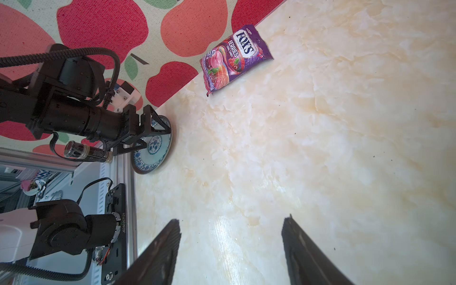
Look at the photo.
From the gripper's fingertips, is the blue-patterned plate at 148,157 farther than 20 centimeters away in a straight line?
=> yep
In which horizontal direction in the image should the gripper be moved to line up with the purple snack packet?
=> right
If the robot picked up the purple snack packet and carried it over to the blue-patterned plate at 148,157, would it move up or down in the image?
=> down
